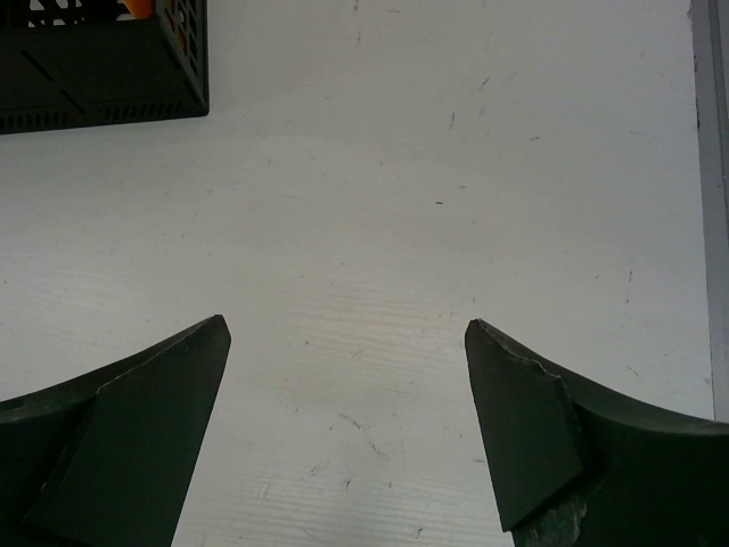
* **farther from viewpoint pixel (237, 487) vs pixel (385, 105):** pixel (385, 105)
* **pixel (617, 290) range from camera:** 0.30 m
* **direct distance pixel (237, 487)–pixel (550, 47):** 0.40 m
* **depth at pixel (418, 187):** 0.32 m
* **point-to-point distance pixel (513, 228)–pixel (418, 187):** 0.07 m
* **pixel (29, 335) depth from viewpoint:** 0.29 m
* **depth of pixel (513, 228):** 0.31 m
